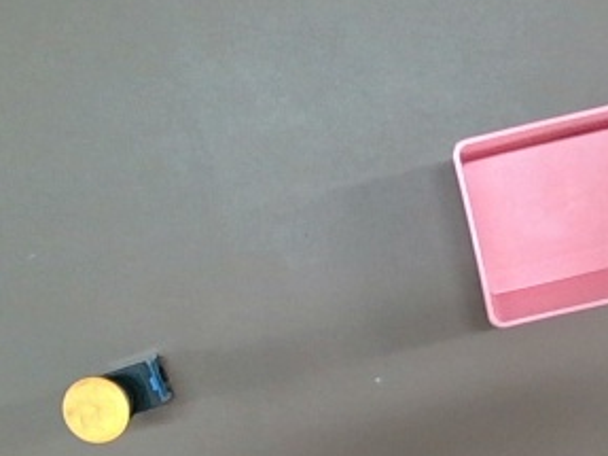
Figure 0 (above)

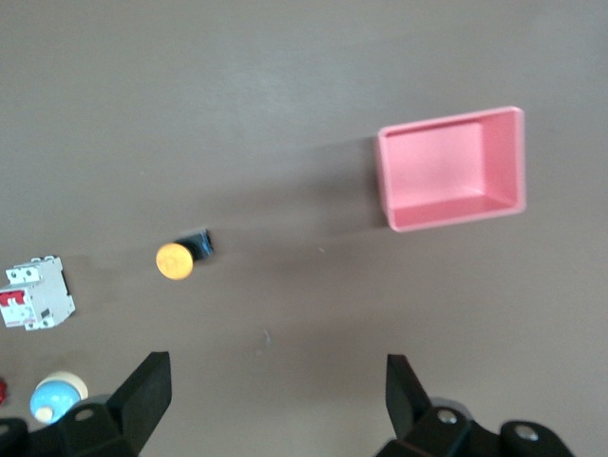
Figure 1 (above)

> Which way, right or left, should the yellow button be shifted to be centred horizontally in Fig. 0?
right
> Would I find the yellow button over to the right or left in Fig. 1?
left
